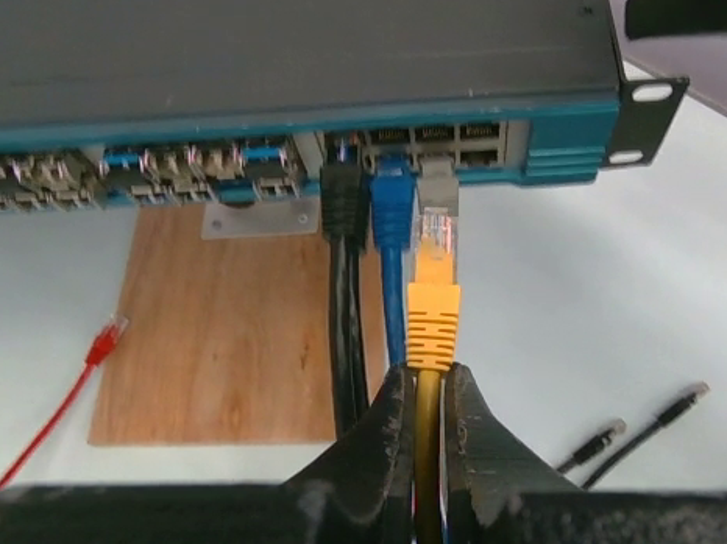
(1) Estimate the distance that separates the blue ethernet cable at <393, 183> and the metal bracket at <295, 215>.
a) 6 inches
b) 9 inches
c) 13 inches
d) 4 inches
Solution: c) 13 inches
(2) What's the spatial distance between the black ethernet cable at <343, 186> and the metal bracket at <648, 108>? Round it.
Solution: 4 inches.
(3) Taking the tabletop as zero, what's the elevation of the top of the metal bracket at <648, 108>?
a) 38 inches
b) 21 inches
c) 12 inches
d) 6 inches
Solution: c) 12 inches
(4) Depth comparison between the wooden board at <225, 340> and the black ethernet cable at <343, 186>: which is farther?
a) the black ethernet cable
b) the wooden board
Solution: b) the wooden board
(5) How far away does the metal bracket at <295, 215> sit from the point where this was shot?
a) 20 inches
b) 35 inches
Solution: a) 20 inches
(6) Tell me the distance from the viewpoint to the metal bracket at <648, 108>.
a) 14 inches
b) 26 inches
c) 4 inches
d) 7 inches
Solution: d) 7 inches
